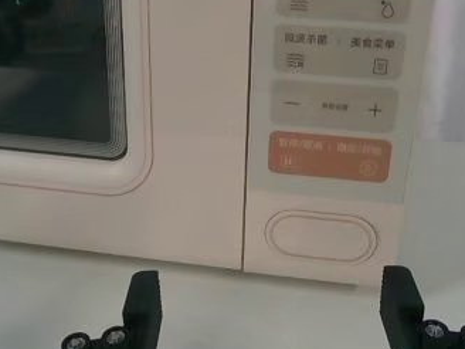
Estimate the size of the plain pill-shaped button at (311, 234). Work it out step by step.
Real size: about 5.8 cm
Edge pixels: (265, 230), (378, 242)
Apparent size = sqrt((378 - 265)^2 + (242 - 230)^2) = 114 px
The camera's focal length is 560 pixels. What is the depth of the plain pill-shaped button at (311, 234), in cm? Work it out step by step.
Distance = focal length * real size / apparent size = 560 * 5.8 / 114 = 28.5 cm
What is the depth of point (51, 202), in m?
0.31
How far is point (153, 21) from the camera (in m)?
0.26
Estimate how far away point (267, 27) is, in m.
0.26
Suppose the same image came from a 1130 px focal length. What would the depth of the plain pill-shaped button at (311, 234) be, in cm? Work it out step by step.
Distance = focal length * real size / apparent size = 1130 * 5.8 / 114 = 57.5 cm
